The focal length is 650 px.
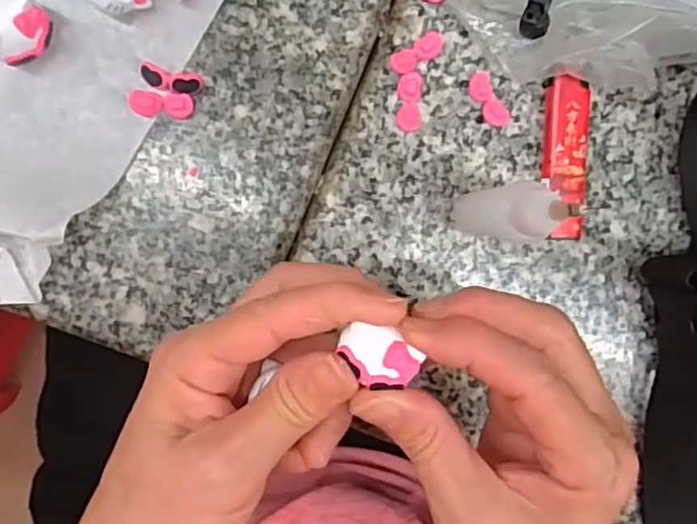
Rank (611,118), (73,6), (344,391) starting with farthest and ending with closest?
(611,118)
(73,6)
(344,391)

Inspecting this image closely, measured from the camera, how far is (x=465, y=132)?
28.3cm

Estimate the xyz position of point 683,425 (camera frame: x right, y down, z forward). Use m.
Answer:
(0.147, 0.072, 0.280)

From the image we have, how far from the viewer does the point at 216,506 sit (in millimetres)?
195

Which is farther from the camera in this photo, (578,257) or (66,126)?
(578,257)

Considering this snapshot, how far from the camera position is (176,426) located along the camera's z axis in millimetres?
206

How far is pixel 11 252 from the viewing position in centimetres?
26.2

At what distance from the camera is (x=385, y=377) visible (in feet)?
0.651

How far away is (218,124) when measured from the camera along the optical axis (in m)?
0.269

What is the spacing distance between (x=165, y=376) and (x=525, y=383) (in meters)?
0.112

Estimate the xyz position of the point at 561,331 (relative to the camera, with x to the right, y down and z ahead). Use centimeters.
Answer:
(6.8, 2.2, 20.2)

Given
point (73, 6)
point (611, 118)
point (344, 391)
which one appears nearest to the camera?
point (344, 391)

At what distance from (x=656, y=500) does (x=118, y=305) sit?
256 mm

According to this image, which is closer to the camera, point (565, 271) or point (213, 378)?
point (213, 378)

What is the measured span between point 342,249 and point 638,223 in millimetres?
136

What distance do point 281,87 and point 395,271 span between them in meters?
0.092

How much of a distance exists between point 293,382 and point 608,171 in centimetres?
17.7

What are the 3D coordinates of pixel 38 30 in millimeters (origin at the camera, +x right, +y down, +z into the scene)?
(-117, -87, 247)

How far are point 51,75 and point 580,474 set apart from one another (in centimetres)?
24.4

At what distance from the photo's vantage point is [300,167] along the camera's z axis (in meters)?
0.273

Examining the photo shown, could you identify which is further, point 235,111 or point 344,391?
point 235,111

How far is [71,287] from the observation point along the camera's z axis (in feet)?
0.880

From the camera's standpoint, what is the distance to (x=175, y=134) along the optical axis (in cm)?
26.8
